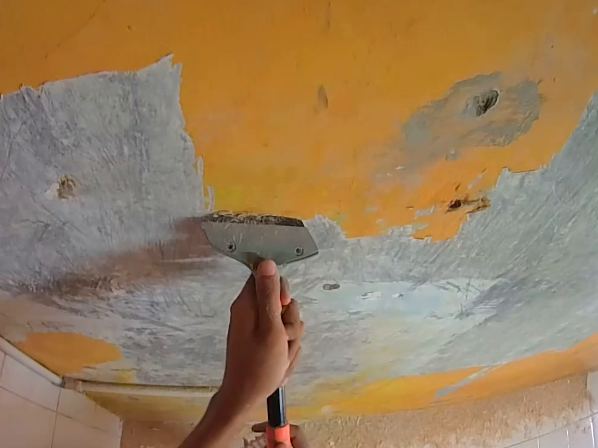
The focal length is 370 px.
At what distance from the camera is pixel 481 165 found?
0.987 ft

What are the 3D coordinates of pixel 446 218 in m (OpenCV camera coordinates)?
(0.153, -0.010, 0.360)

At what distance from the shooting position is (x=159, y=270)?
39.7 cm

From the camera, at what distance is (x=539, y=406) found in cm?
160.7

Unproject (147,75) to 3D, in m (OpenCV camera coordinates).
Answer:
(-0.091, -0.098, 0.208)

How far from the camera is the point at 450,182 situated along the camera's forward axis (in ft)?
1.047

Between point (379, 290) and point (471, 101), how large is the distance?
297 millimetres

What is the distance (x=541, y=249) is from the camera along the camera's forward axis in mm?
432

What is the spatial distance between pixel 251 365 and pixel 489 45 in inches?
12.24

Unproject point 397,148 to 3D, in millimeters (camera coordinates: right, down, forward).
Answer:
(78, -60, 281)

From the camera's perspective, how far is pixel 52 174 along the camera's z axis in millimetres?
258

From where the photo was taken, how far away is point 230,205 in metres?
0.323

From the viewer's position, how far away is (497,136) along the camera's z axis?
10.79 inches

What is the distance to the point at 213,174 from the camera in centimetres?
29.1
